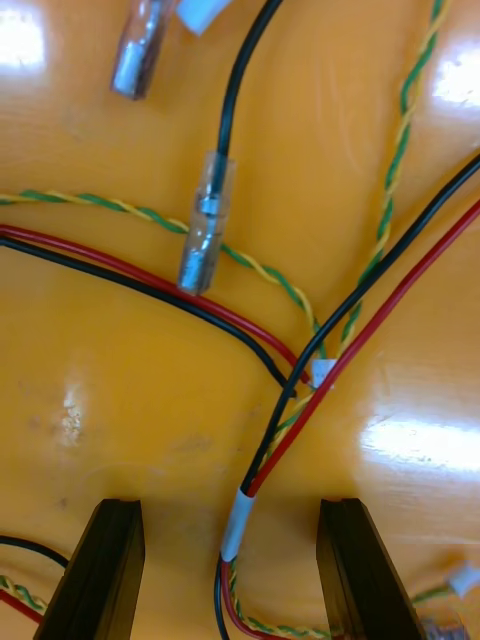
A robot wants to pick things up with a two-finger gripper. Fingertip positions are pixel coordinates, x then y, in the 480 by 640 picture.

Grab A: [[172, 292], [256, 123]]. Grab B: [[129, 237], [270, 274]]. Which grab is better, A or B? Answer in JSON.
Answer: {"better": "B", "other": "slips"}

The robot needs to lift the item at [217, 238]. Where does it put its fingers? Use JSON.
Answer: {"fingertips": [[154, 175], [275, 195]]}

